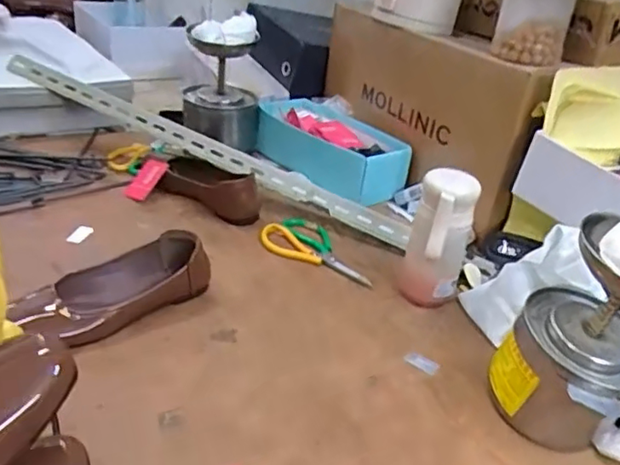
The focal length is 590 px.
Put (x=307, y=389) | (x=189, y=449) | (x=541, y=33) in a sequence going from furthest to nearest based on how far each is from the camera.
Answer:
(x=541, y=33) → (x=307, y=389) → (x=189, y=449)

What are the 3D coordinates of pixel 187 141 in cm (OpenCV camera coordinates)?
(-20.5, -15.2, 99.8)

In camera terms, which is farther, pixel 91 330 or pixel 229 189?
pixel 229 189

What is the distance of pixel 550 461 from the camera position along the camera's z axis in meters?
0.591

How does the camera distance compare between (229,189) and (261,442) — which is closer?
(261,442)

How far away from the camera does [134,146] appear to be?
1.116m

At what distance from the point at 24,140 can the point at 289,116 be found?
1.566ft

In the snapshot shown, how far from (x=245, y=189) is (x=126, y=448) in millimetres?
447

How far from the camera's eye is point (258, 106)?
109.5 centimetres

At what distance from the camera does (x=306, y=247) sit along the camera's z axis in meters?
0.872

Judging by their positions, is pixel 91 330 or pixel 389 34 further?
pixel 389 34

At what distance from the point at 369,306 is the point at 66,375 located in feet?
1.544

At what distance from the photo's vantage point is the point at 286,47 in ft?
3.901

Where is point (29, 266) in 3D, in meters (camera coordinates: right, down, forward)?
(-0.369, 0.044, 0.789)

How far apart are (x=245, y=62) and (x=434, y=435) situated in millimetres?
829

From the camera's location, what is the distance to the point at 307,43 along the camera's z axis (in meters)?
1.211

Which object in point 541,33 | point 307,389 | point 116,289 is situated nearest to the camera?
point 307,389

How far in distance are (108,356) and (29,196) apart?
0.417 m

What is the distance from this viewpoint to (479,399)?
646 mm

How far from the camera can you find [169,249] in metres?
0.759

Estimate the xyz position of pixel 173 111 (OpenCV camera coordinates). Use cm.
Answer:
(-29.2, -26.0, 127.5)

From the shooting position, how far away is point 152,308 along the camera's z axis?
0.719 m

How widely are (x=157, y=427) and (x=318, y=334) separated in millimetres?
223
